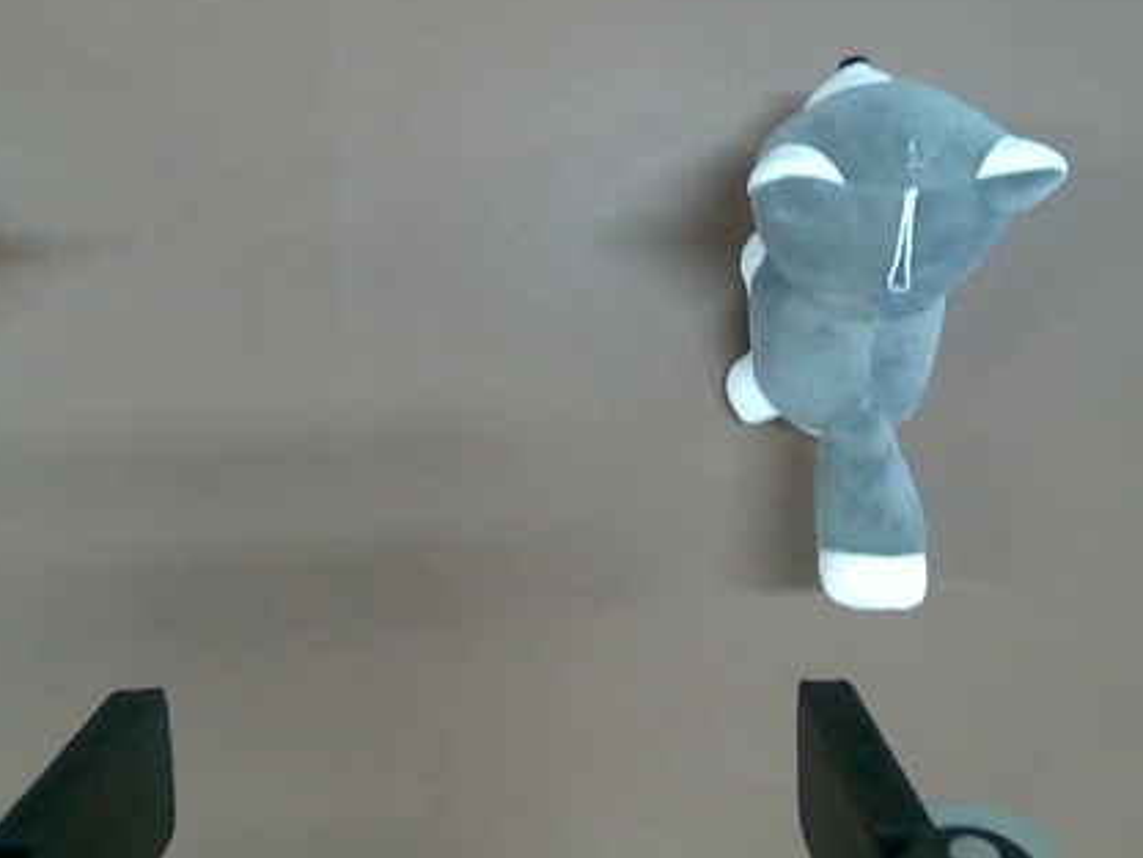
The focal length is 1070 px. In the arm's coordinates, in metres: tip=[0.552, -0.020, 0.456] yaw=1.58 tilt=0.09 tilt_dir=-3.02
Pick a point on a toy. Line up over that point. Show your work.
Toy: pixel (888, 185)
Spot straight below the gripper: (539, 392)
Error right in the image ≈ 0.158 m
Error up in the image ≈ 0.105 m
Image right, in the arm's axes = (cos(yaw), sin(yaw)) = (cos(1.58), sin(1.58)) = (-0.009, 1.000)
Image up, in the arm's axes = (-sin(yaw), cos(yaw)) = (-1.000, -0.009)
Move = error right * image right + error up * image up = 0.158 * (-0.009, 1.000) + 0.105 * (-1.000, -0.009) = (-0.106, 0.157) m
New position = tip + move = (0.552, -0.020) + (-0.106, 0.157) = (0.446, 0.137) m
Distance to move = sqrt((-0.106)^2 + 0.157^2) = 0.189 m
Already lined up (within 0.02 m)? 0.189 >= 0.02, so no
